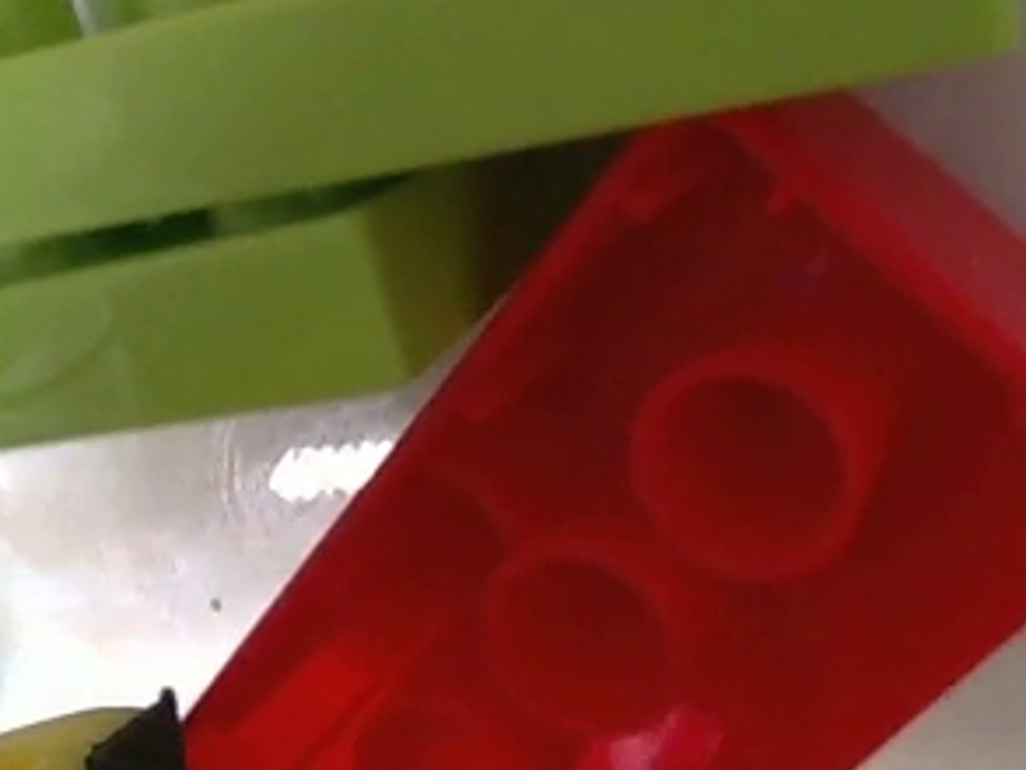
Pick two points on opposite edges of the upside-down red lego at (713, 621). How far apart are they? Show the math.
Actual span ~ 3.3 cm
Opposite edges: (453, 368), (862, 766)
Span in the image = sqrt((862 - 453)**2 + (766 - 368)**2) = 571 px
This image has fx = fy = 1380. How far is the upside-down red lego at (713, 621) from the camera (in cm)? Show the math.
Distance from the camera = focal length * actual span / span in the image = 1380 * 3.3 / 571 = 8.0 cm
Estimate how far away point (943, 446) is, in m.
0.07
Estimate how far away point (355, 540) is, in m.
0.09
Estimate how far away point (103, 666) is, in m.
0.12
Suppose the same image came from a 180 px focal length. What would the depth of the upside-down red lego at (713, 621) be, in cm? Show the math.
Distance from the camera = focal length * actual span / span in the image = 180 * 3.3 / 571 = 1.0 cm
